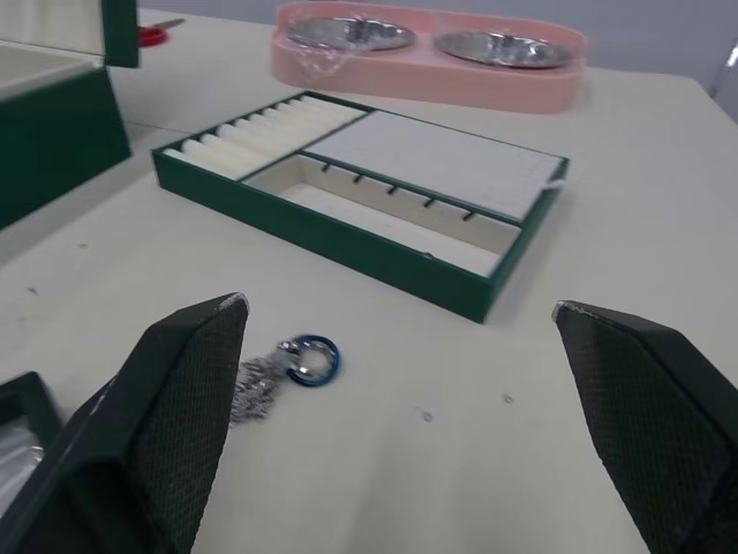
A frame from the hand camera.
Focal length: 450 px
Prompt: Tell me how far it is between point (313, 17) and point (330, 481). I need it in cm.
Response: Roughly 52 cm.

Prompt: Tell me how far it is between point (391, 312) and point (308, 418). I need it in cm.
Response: Roughly 7 cm.

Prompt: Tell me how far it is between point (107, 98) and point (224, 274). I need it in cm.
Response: Roughly 15 cm.

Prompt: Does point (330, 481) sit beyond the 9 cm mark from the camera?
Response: yes

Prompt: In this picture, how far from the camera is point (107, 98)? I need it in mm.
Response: 277 mm.

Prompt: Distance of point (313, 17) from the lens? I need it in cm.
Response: Maybe 52 cm.

